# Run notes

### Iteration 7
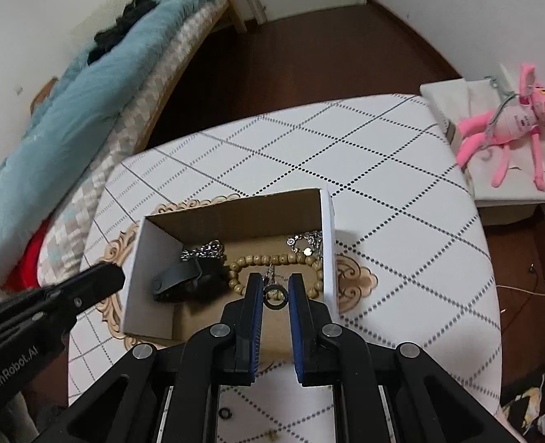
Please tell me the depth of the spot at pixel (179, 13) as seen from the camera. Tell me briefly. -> Close to 76.2 centimetres.
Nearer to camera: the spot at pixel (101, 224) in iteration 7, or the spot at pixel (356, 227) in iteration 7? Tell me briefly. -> That would be the spot at pixel (356, 227) in iteration 7.
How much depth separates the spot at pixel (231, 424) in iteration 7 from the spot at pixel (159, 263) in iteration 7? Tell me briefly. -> Just about 6.0 centimetres.

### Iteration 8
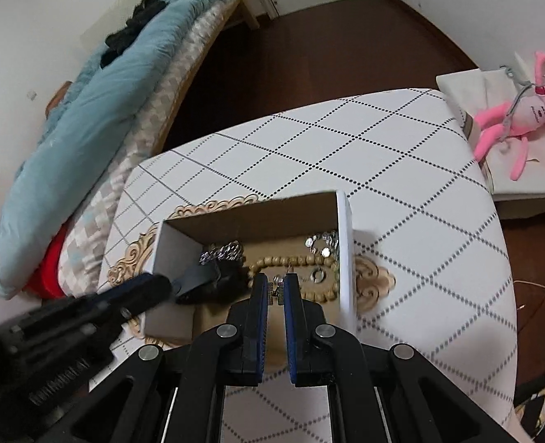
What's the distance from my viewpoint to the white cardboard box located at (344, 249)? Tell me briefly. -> I'd say 15.7 centimetres.
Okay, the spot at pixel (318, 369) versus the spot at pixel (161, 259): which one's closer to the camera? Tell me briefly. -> The spot at pixel (318, 369) is closest.

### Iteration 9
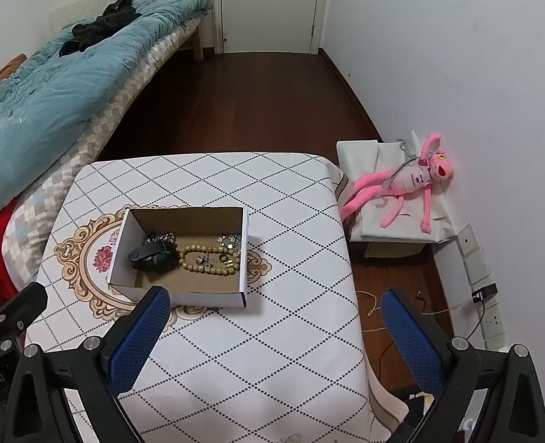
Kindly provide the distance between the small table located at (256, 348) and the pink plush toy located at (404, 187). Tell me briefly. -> About 69.1 centimetres, straight-line.
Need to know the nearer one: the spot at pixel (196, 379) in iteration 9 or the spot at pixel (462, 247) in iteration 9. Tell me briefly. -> The spot at pixel (196, 379) in iteration 9 is closest.
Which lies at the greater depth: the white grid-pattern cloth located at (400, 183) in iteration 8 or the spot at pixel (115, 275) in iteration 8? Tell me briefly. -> The farther one is the spot at pixel (115, 275) in iteration 8.
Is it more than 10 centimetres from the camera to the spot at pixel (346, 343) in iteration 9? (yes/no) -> yes
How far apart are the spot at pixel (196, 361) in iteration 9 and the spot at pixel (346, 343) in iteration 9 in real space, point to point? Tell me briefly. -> Roughly 20.1 centimetres.
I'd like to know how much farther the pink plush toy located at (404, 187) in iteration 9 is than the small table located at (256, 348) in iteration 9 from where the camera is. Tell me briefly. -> Roughly 44.2 centimetres farther from the camera.
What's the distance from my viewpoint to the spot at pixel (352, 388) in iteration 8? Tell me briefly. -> Close to 4.9 centimetres.
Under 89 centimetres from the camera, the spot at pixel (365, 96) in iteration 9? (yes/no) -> no
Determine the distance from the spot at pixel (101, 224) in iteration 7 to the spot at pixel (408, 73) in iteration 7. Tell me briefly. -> ~128.5 centimetres
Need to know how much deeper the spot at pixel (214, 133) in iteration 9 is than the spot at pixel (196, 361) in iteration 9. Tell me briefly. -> Roughly 93.9 centimetres farther from the camera.
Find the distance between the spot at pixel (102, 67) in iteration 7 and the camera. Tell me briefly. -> The depth is 46.5 centimetres.
